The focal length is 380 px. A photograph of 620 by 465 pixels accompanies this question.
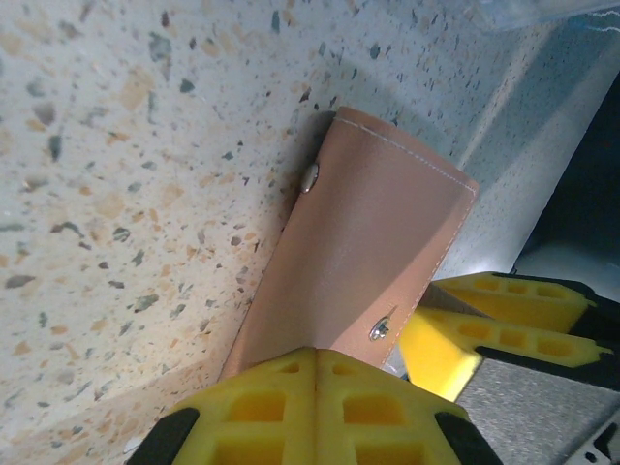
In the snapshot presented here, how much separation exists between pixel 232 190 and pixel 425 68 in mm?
68

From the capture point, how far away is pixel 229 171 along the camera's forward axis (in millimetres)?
68

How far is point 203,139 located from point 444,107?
0.302 ft

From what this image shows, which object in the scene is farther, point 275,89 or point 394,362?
point 394,362

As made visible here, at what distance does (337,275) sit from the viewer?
0.087 metres

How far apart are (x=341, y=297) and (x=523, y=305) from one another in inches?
3.73

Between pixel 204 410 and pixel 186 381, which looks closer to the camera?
pixel 204 410

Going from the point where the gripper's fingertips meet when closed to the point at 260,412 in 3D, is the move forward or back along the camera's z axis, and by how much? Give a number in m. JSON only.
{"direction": "back", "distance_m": 0.020}

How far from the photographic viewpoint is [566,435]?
0.108 m

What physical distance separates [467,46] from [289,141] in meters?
0.079

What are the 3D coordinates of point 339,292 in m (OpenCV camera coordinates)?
(0.007, 0.014, 0.091)

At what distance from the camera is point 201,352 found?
85 millimetres

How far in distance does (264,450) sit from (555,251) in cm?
65.2

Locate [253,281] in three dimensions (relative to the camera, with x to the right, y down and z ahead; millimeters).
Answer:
(-13, 12, 88)

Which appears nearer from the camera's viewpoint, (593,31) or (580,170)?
(593,31)

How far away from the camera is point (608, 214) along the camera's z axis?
535 mm

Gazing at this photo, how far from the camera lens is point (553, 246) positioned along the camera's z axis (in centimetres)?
58.3

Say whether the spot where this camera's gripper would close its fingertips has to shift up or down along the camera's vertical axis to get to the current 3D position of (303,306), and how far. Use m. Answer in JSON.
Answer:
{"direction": "up", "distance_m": 0.017}

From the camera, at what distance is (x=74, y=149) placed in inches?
1.85

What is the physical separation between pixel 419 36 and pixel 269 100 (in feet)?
0.167

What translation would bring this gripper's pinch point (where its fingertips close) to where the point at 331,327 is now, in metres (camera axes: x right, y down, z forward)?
(0.004, -0.010, 0.002)

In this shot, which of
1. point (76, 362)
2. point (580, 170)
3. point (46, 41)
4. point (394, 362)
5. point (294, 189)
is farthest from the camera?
point (580, 170)

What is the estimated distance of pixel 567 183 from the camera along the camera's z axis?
22.08 inches

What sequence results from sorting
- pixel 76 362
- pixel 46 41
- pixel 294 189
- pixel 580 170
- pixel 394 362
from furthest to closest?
pixel 580 170 → pixel 394 362 → pixel 294 189 → pixel 76 362 → pixel 46 41

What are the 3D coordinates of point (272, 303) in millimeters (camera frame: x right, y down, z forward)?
(-8, 16, 85)

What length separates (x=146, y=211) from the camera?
0.192 ft

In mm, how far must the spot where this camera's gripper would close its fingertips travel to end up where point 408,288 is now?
43
